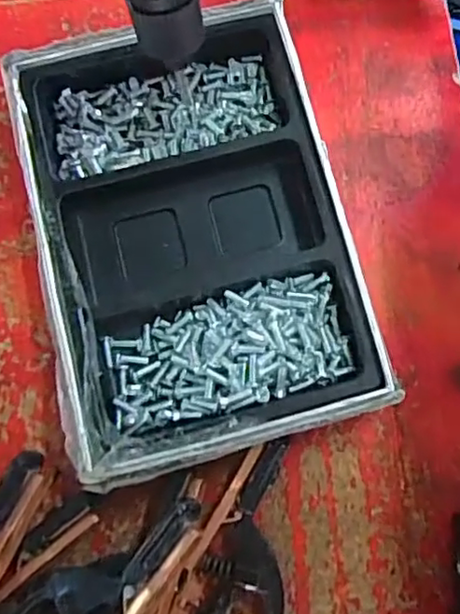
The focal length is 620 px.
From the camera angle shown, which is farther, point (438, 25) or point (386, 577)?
point (438, 25)

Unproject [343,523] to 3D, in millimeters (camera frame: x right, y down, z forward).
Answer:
(59, 110, 326)

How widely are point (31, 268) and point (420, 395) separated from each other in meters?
0.225

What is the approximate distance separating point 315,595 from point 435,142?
0.836 feet

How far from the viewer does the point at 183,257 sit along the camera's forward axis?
0.343 meters

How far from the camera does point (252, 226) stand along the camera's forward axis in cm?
34.2

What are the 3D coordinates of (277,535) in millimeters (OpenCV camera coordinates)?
(25, 114, 326)

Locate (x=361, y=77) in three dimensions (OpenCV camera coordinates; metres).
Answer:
(0.079, -0.138, 0.355)

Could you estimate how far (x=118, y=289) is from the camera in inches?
13.43

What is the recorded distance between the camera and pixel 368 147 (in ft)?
1.152

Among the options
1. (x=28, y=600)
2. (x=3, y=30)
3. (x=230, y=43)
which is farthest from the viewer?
(x=3, y=30)

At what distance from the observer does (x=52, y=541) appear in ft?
1.038

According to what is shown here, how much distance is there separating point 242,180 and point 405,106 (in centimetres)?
11.0

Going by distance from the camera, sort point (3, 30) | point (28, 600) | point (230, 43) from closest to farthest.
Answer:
point (28, 600)
point (230, 43)
point (3, 30)

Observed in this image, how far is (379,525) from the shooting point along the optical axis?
0.325 m

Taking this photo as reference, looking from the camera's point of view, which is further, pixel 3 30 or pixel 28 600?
pixel 3 30

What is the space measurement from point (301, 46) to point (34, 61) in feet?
0.504

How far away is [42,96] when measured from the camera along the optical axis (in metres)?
0.345

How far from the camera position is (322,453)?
0.330 metres

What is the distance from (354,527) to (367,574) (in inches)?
0.89

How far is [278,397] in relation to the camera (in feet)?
1.025

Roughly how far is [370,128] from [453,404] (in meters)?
0.164
